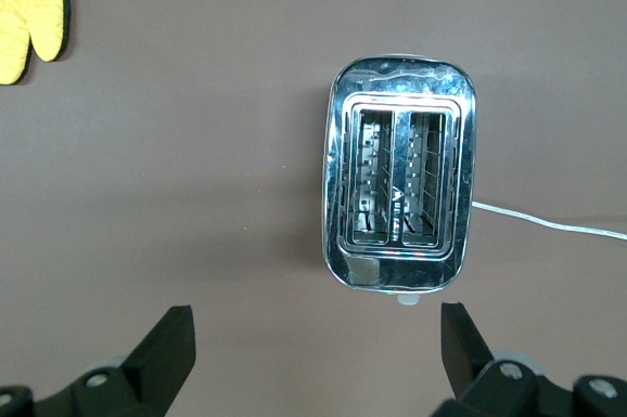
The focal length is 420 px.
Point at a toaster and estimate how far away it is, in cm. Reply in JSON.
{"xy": [399, 189], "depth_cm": 43.5}
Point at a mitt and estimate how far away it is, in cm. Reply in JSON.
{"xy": [28, 0], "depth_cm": 58.4}
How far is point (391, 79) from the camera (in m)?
0.419
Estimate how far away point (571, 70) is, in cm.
59.5
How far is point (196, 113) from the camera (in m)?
0.610
